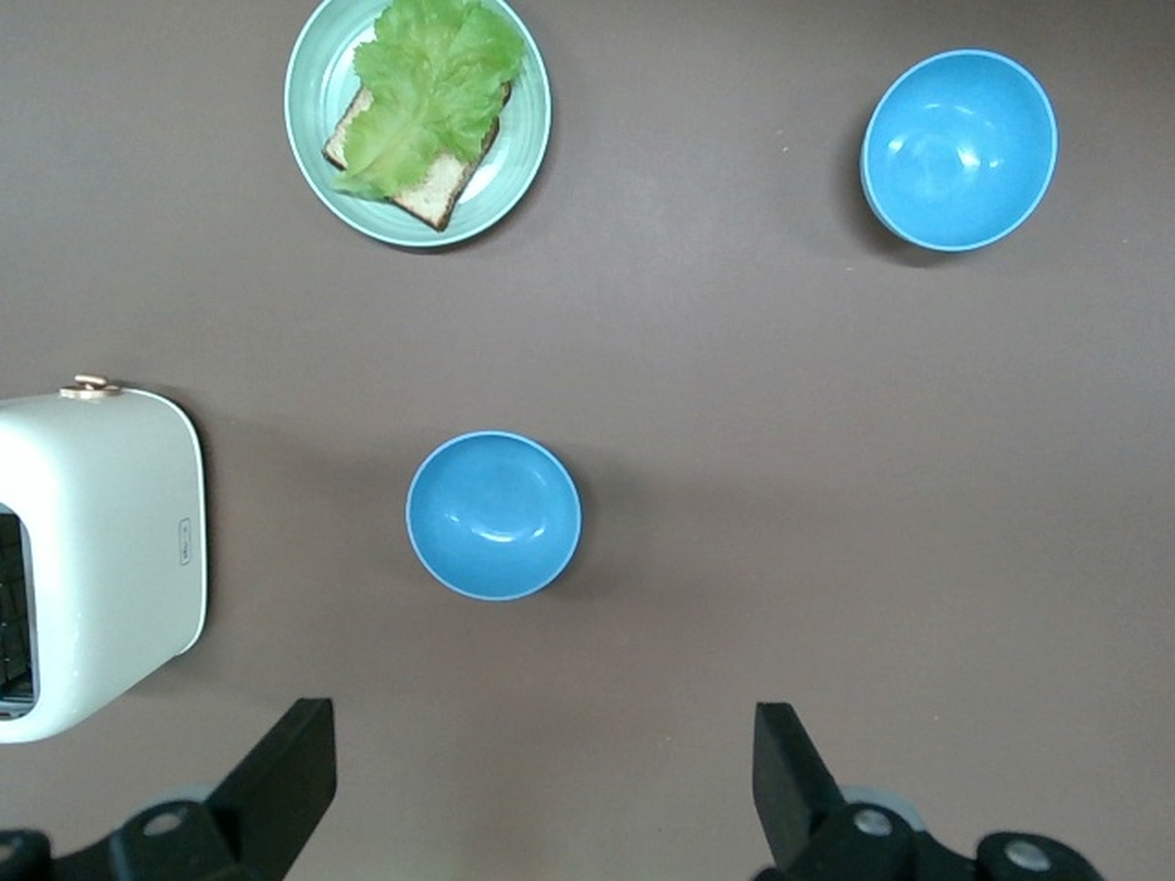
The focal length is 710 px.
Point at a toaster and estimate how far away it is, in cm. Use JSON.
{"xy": [103, 551], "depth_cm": 47.9}
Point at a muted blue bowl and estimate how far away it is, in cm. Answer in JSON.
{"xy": [961, 136], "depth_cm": 52.6}
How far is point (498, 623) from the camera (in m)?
0.617
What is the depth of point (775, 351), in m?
0.567
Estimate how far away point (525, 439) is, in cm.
54.1
